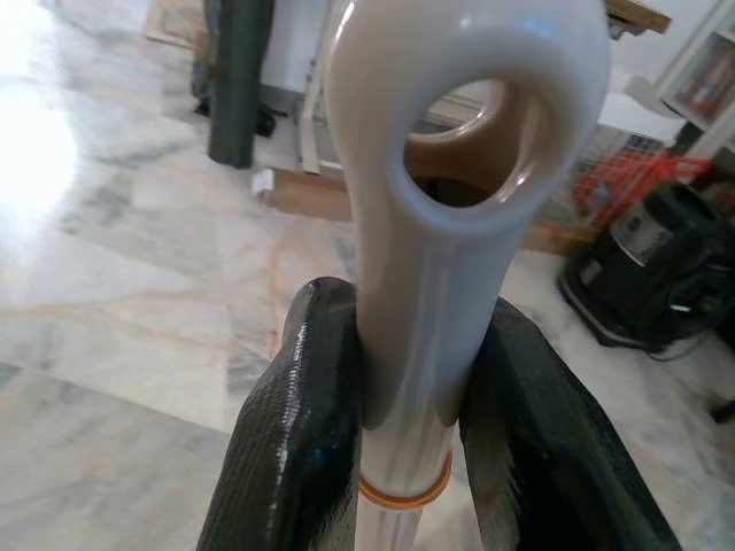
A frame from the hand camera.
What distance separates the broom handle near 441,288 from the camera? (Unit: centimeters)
It's about 6.2 centimeters away.

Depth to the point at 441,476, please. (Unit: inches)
Its depth is about 4.0 inches.

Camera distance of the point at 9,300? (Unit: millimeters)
About 827 millimeters from the camera.

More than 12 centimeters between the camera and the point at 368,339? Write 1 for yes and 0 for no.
0

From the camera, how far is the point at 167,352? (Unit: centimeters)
About 85.1 centimeters from the camera.

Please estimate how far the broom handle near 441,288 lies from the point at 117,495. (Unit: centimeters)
About 79.4 centimeters apart.

